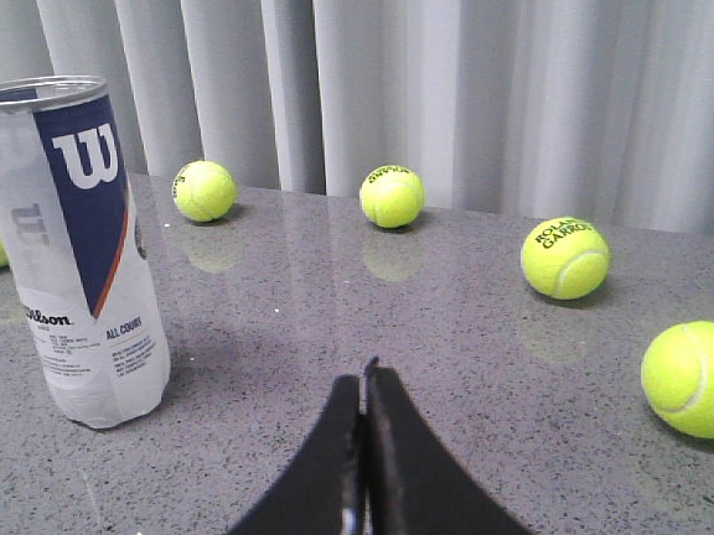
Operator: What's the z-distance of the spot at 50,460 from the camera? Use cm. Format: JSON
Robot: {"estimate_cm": 37.4}
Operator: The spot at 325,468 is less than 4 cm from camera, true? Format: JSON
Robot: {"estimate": false}
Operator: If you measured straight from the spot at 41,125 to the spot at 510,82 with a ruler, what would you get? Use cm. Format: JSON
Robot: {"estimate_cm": 49.7}
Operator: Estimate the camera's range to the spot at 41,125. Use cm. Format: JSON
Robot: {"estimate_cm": 29.0}
